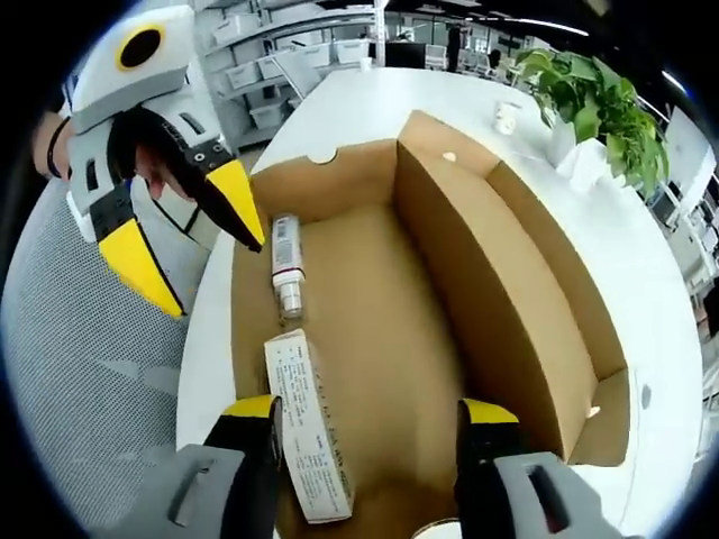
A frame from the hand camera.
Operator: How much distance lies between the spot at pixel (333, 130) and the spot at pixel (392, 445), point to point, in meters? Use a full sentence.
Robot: The distance of the spot at pixel (333, 130) from the spot at pixel (392, 445) is about 0.52 m.
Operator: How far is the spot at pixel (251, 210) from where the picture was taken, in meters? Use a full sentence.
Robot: Measured from the camera, the spot at pixel (251, 210) is 0.10 m away.
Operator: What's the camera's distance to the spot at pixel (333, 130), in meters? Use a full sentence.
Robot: The spot at pixel (333, 130) appears at a camera distance of 0.40 m.
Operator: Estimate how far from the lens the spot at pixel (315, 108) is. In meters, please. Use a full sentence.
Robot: The spot at pixel (315, 108) sits 0.50 m from the camera.
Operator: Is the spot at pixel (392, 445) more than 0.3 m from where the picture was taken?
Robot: No
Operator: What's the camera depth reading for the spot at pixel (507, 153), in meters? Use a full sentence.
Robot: In camera coordinates, the spot at pixel (507, 153) has a depth of 0.36 m.
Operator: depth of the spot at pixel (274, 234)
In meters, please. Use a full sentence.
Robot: From the look of it, the spot at pixel (274, 234) is 0.23 m from the camera.
